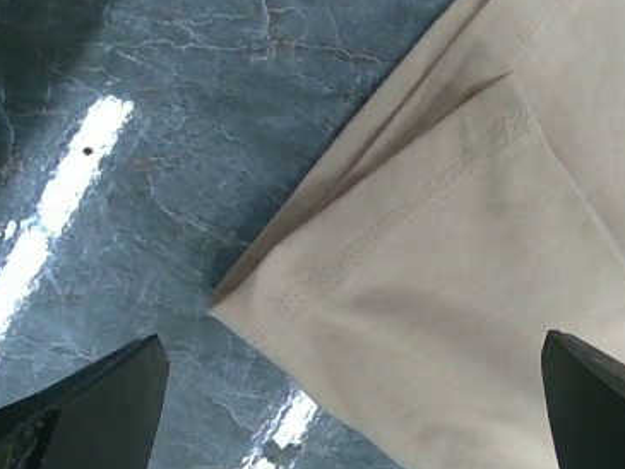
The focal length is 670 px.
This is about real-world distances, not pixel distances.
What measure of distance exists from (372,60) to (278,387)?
0.386 feet

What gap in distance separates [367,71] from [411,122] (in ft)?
0.07

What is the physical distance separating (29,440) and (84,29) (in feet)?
0.50

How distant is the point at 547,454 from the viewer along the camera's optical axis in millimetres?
259

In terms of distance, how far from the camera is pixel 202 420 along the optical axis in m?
0.24

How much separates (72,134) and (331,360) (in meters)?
0.11

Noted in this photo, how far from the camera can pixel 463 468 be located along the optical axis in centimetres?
25.4

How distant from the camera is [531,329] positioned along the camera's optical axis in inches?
9.83

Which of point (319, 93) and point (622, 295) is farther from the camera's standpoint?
point (622, 295)

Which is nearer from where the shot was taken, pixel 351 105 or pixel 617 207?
pixel 351 105

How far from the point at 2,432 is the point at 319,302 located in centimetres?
13.7

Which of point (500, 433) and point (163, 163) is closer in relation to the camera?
point (163, 163)

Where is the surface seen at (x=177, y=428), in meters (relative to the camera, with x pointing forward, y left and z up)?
(0.236, 0.047, -0.068)

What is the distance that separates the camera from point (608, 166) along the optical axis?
244 millimetres

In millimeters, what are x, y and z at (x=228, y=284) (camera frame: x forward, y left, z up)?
(231, 28, -17)

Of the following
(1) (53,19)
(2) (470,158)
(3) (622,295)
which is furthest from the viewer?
(3) (622,295)

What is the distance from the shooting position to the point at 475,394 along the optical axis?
251mm

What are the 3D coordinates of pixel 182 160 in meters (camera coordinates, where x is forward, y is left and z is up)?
(0.221, 0.042, 0.024)

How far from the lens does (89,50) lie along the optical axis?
21.2cm

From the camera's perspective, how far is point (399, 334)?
0.24 metres

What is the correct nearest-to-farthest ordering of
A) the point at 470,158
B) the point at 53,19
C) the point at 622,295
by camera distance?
1. the point at 53,19
2. the point at 470,158
3. the point at 622,295

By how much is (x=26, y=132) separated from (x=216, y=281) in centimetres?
7.4

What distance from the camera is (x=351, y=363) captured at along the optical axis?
231 mm
